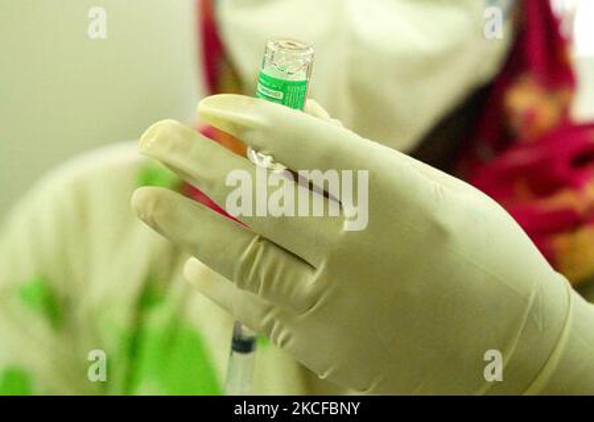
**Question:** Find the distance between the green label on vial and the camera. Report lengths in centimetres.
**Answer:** 45 centimetres.

